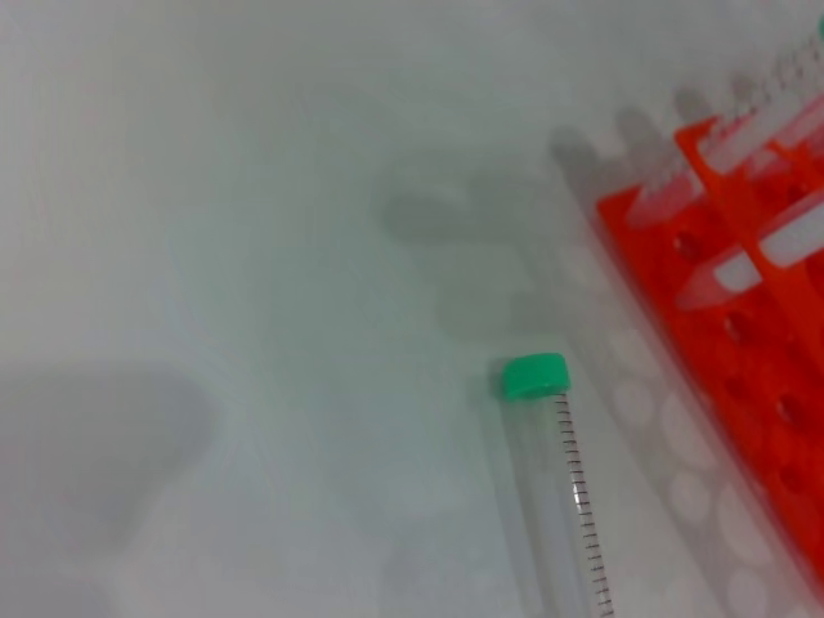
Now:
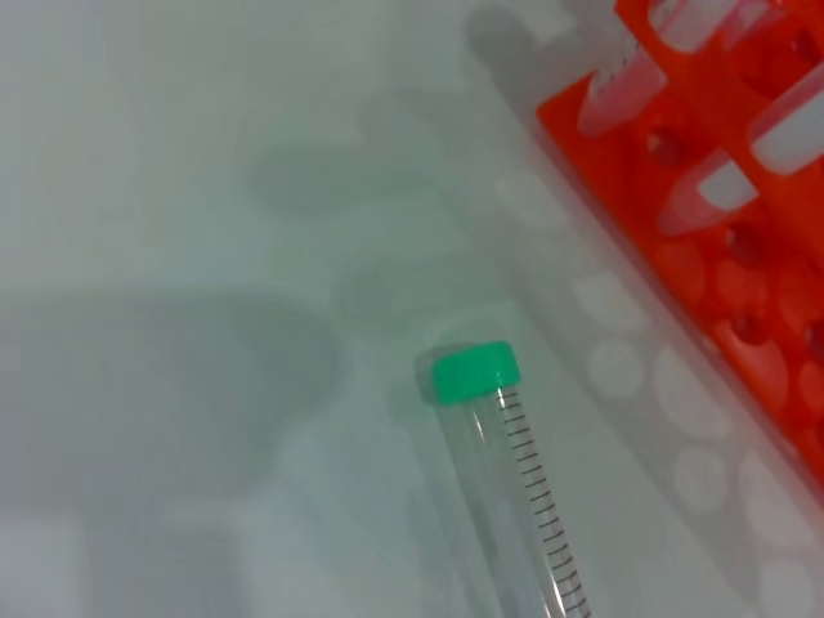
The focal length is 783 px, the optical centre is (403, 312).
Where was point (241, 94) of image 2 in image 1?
[388, 151]
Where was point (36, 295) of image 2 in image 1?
[235, 259]
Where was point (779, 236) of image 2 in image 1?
[764, 327]
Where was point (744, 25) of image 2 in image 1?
[758, 166]
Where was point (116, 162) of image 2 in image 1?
[298, 180]
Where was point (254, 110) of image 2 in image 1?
[395, 163]
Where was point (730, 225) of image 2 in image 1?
[728, 314]
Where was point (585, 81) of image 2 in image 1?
[636, 188]
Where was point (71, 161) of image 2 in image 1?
[269, 173]
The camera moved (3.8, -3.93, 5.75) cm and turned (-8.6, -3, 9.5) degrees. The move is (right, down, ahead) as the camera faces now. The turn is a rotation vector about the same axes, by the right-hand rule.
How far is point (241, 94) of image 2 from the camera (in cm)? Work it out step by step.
Same point in image 1: (388, 151)
Lens distortion: small
Corrected for the turn = (388, 151) rotated by (8.6, 3, -9.5) degrees = (392, 26)
Disparity in x = 392 - 241 = 151 px
Pixels from centre = 392 - 403 = -11 px
Depth = (focal length * move right - pixels from centre * move ahead) / disparity = (783 * 3.8 - (-11) * 5.75) / 151 = (2975.4 - (-63.25)) / 151 = 3038.65 / 151 = 20.1 cm
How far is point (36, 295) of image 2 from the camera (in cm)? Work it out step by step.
Same point in image 1: (235, 259)
Lens distortion: small
Corrected for the turn = (235, 259) rotated by (8.6, 3, -9.5) degrees = (258, 166)
Disparity in x = 258 - 36 = 222 px
Pixels from centre = 258 - 403 = -145 px
Depth = (focal length * move right - pixels from centre * move ahead) / disparity = (783 * 3.8 - (-145) * 5.75) / 222 = (2975.4 - (-833.75)) / 222 = 3809.15 / 222 = 17.2 cm
